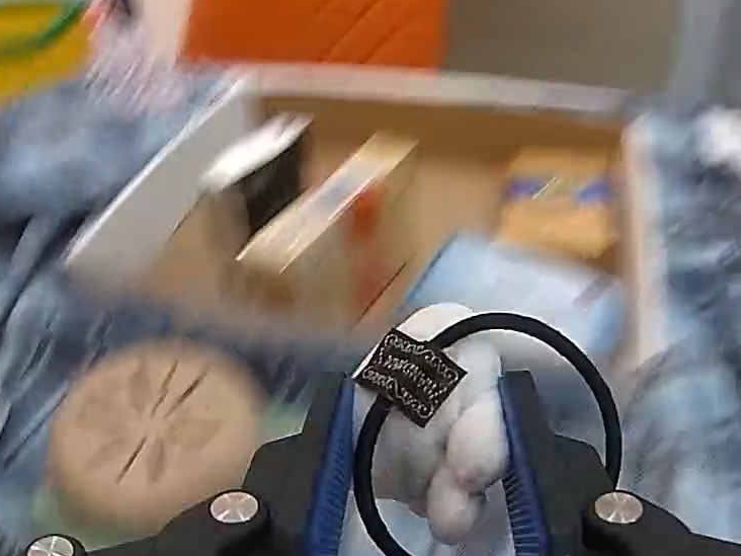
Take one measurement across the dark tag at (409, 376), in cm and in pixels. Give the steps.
Real size ≈ 1.3 cm
Edge pixels: (390, 404), (430, 346)
Apparent size = √((430 - 390)² + (404 - 346)²) = 70 px
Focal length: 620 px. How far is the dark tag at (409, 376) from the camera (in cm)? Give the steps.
Depth = focal length × real size / apparent size = 620 × 1.3 / 70 = 11.5 cm
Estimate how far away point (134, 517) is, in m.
0.165
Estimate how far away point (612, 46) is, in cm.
104.7
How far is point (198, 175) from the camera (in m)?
0.338
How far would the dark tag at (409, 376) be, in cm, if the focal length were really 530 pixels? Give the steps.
Depth = focal length × real size / apparent size = 530 × 1.3 / 70 = 9.8 cm
